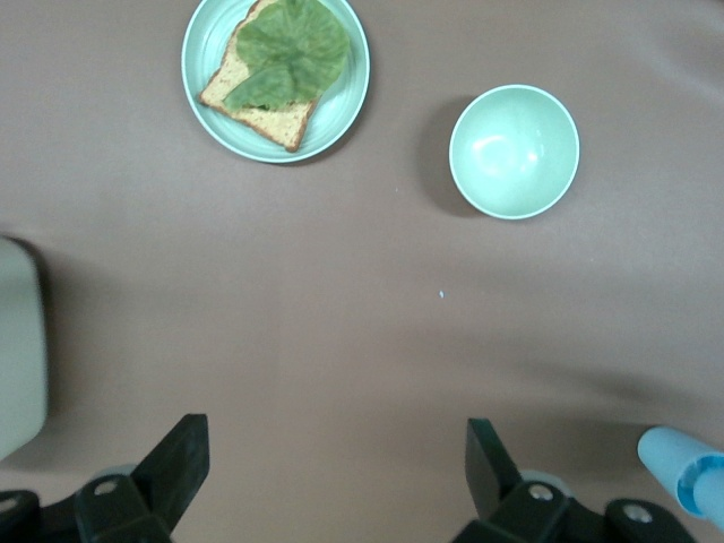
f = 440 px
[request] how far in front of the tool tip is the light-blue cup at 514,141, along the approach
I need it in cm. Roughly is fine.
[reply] Around 34 centimetres.
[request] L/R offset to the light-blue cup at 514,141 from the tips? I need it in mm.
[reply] Right: 175 millimetres.
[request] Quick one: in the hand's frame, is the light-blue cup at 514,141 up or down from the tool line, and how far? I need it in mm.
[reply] Up: 183 millimetres.
